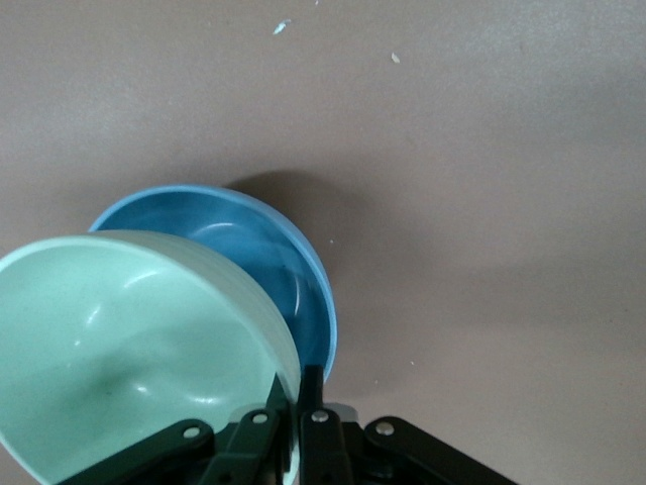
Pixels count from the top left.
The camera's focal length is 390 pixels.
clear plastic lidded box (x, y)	Not found
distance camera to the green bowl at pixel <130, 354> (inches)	7.3
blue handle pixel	Not found
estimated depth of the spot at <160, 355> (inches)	7.4
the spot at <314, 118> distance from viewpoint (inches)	7.9
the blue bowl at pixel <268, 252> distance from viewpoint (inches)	8.6
